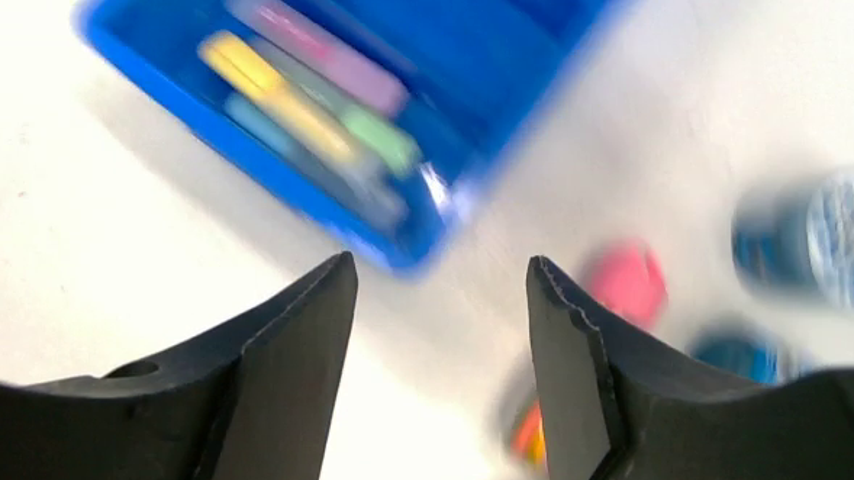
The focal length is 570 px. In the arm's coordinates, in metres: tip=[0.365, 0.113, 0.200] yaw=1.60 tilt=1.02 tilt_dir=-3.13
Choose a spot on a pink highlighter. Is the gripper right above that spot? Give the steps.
Pink highlighter: pixel (258, 9)
Going straight down, the gripper lands at: (446, 275)
Gap right in the picture ≈ -0.108 m
Gap up in the picture ≈ 0.149 m
Picture right, in the arm's axes = (cos(yaw), sin(yaw)) = (cos(1.60), sin(1.60)) = (-0.029, 1.000)
Picture up, in the arm's axes = (-sin(yaw), cos(yaw)) = (-1.000, -0.029)
Move = gap right × picture right + gap up × picture up = -0.108 × (-0.029, 1.000) + 0.149 × (-1.000, -0.029) = (-0.146, -0.112) m
Target = tip + move = (0.365, 0.113) + (-0.146, -0.112) = (0.219, 0.001) m
Length of the move = √((-0.146)² + (-0.112)²) = 0.184 m
Lined up (within 0.02 m)? 0.184 ≥ 0.02, so no
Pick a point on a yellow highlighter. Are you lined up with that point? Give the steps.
Yellow highlighter: pixel (226, 52)
Going straight down, the gripper lands at: (446, 275)
Gap right in the picture ≈ -0.119 m
Gap up in the picture ≈ 0.118 m
Picture right, in the arm's axes = (cos(yaw), sin(yaw)) = (cos(1.60), sin(1.60)) = (-0.029, 1.000)
Picture up, in the arm's axes = (-sin(yaw), cos(yaw)) = (-1.000, -0.029)
Move = gap right × picture right + gap up × picture up = -0.119 × (-0.029, 1.000) + 0.118 × (-1.000, -0.029) = (-0.115, -0.122) m
Target = tip + move = (0.365, 0.113) + (-0.115, -0.122) = (0.250, -0.009) m
Length of the move = √((-0.115)² + (-0.122)²) = 0.168 m
Lined up (within 0.02 m)? 0.168 ≥ 0.02, so no
